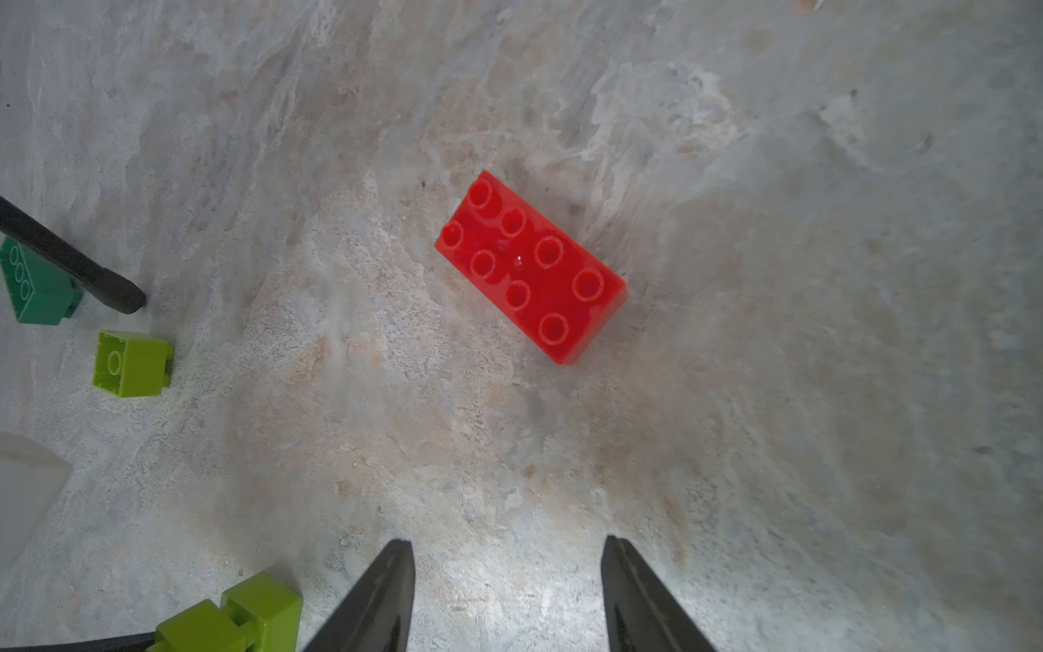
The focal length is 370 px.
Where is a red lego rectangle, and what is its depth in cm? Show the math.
Location: (555, 290)
Endpoints: (456, 211), (600, 329)
Size in pixels = √((600 − 456)² + (329 − 211)²) = 186 px
Actual size ≈ 6.5 cm
Depth = focal length × actual size / size in pixels = 370 × 6.5 / 186 = 12.9 cm
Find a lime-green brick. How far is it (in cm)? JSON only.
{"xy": [132, 372], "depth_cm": 20.8}
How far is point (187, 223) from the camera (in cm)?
22.6
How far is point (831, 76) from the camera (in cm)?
10.9
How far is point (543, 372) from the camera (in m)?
0.139
